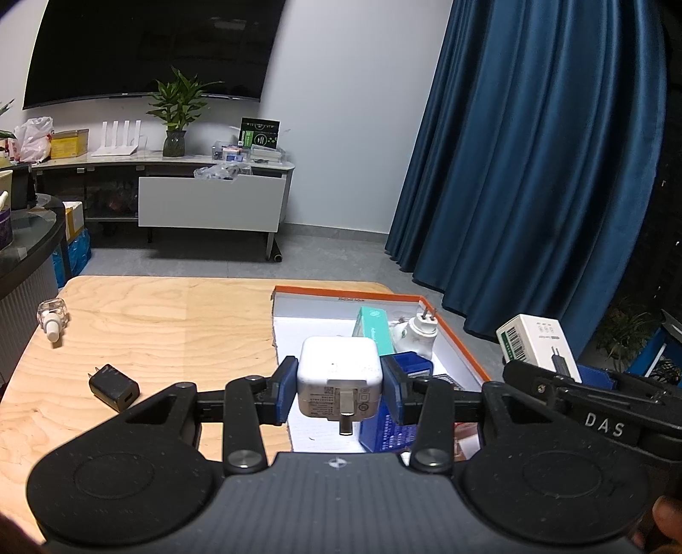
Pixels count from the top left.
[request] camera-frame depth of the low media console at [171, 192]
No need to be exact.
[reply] About 105 centimetres.
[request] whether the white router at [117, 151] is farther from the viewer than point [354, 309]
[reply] yes
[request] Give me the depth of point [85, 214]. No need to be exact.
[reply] It's 102 centimetres away.
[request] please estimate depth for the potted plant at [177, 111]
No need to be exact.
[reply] The camera is 106 centimetres from the potted plant at [177, 111].
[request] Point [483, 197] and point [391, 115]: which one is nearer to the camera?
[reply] Point [483, 197].
